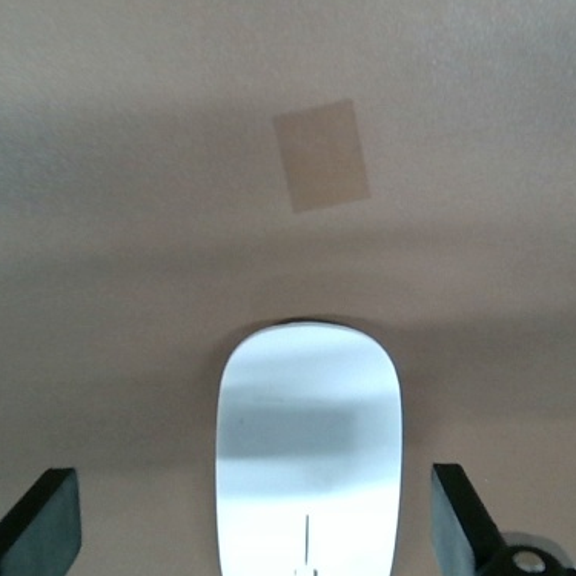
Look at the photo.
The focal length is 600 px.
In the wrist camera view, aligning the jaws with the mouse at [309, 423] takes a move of 0.015 m to the right and 0.007 m up.
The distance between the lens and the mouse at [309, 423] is 0.185 m.
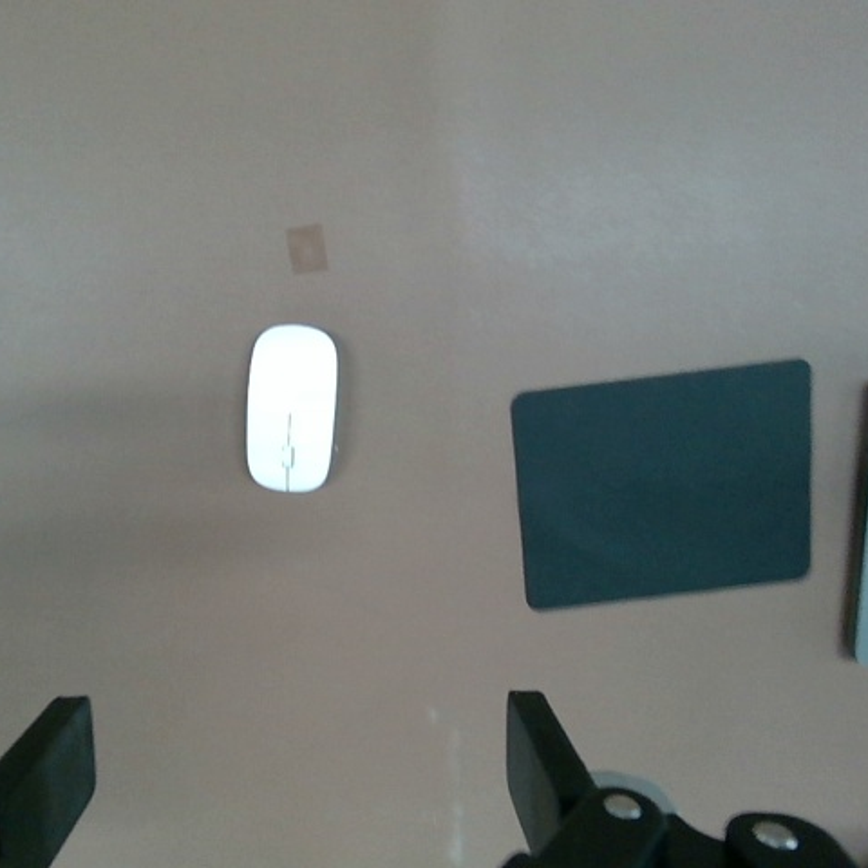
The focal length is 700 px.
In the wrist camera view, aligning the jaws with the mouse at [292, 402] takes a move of 0.027 m to the left and 0.062 m up.
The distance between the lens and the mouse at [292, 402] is 0.465 m.
